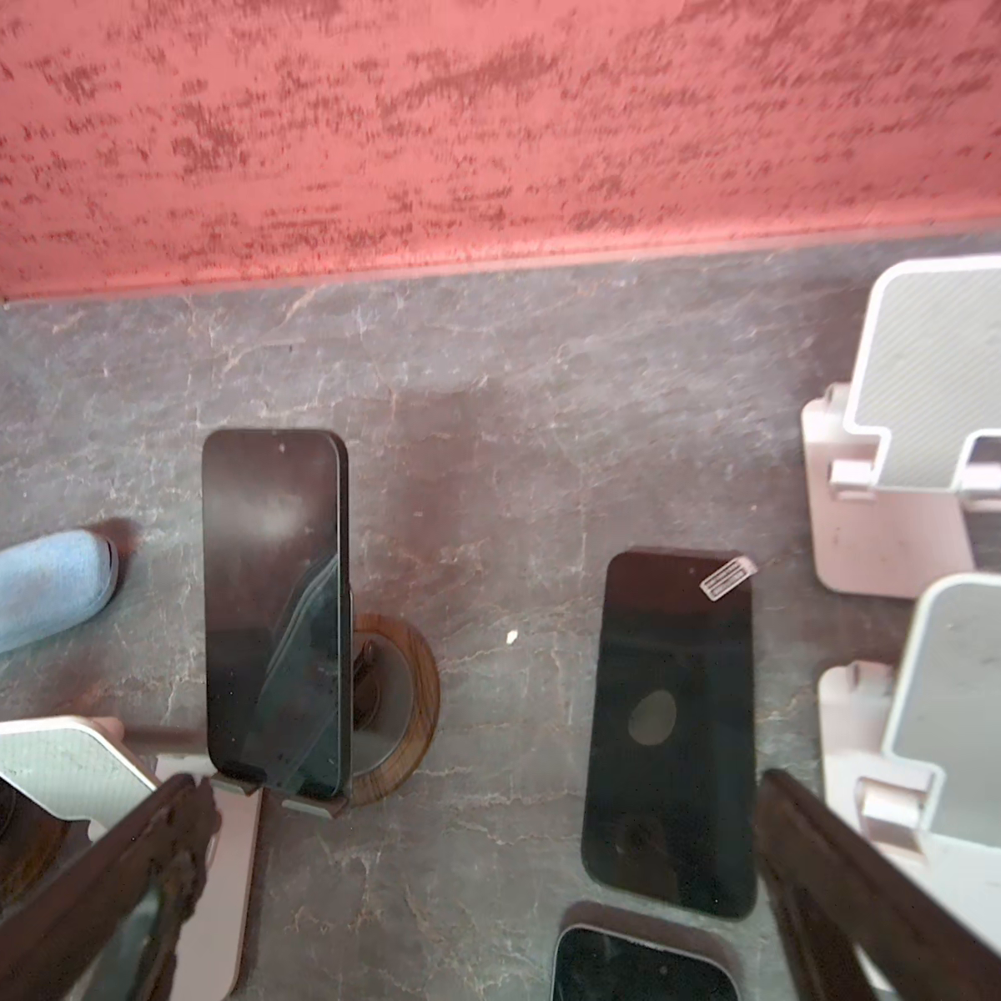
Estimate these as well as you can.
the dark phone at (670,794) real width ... 7.1 cm
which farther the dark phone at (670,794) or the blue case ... The blue case
